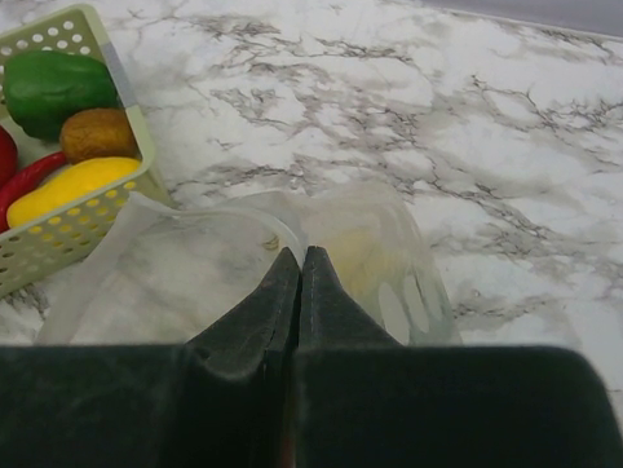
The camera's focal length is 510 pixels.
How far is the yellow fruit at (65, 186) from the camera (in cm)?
40.5
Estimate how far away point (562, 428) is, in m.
0.030
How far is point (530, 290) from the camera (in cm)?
39.0
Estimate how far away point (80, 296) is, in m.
0.409
